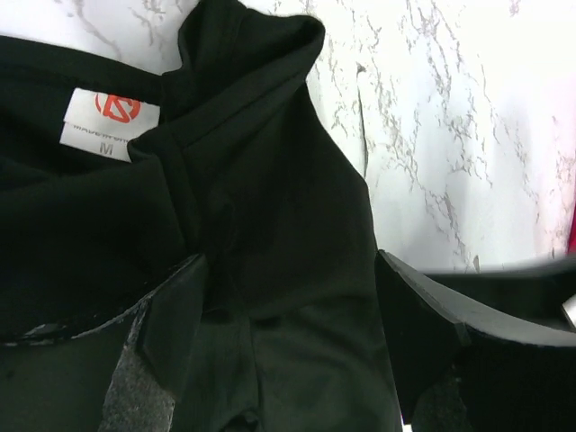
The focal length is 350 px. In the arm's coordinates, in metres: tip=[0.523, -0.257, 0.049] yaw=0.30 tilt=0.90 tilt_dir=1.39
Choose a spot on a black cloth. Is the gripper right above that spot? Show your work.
Black cloth: pixel (238, 180)
Where the gripper would land: (271, 254)
Gap right in the image ≈ -0.012 m
Gap up in the image ≈ 0.034 m
Image right, in the arm's axes = (cos(yaw), sin(yaw)) = (cos(0.30), sin(0.30)) = (0.955, 0.296)
Image up, in the arm's axes = (-sin(yaw), cos(yaw)) = (-0.296, 0.955)
Move = gap right × image right + gap up × image up = -0.012 × (0.955, 0.296) + 0.034 × (-0.296, 0.955) = (-0.022, 0.029) m
Target = tip + move = (0.523, -0.257) + (-0.022, 0.029) = (0.501, -0.228) m
Length of the move = √((-0.022)² + 0.029²) = 0.036 m
Lined up (within 0.02 m)? 0.036 ≥ 0.02, so no
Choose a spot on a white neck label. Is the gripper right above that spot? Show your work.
White neck label: pixel (101, 121)
Where the gripper would land: (271, 254)
Gap right in the image ≈ -0.066 m
Gap up in the image ≈ 0.057 m
Image right, in the arm's axes = (cos(yaw), sin(yaw)) = (cos(0.30), sin(0.30)) = (0.955, 0.296)
Image up, in the arm's axes = (-sin(yaw), cos(yaw)) = (-0.296, 0.955)
Move = gap right × image right + gap up × image up = -0.066 × (0.955, 0.296) + 0.057 × (-0.296, 0.955) = (-0.080, 0.035) m
Target = tip + move = (0.523, -0.257) + (-0.080, 0.035) = (0.443, -0.222) m
Length of the move = √((-0.080)² + 0.035²) = 0.087 m
Lined up (within 0.02 m)? 0.087 ≥ 0.02, so no
